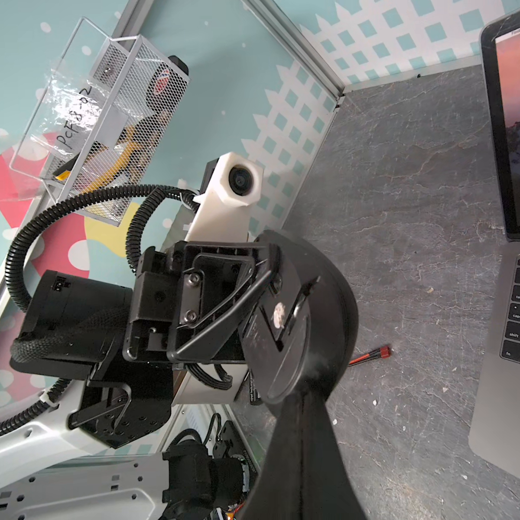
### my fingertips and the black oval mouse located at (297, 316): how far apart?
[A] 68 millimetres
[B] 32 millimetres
B

